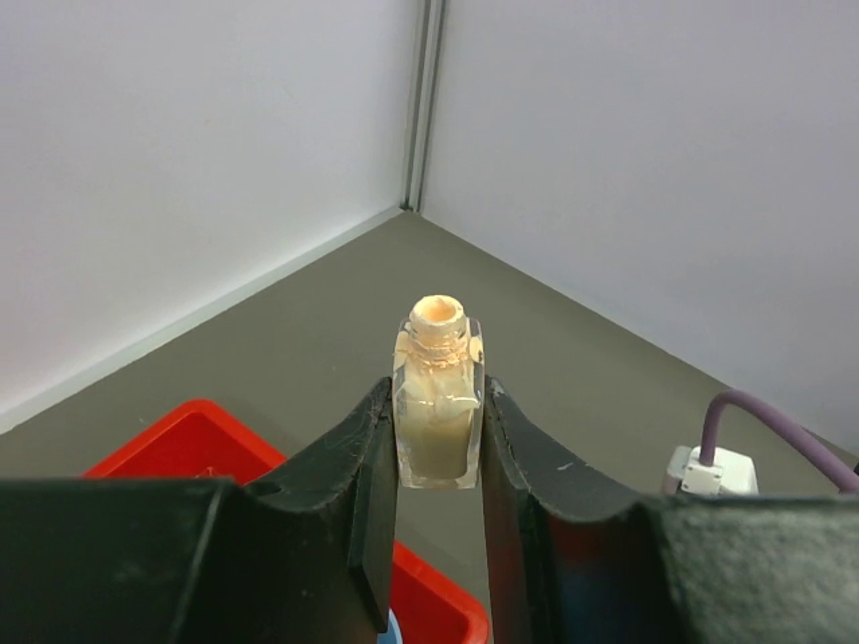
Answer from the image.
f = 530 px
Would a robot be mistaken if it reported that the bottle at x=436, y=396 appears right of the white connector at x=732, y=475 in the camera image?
yes
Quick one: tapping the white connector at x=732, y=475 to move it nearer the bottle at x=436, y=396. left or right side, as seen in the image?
right
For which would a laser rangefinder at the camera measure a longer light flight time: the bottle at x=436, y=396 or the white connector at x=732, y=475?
the white connector
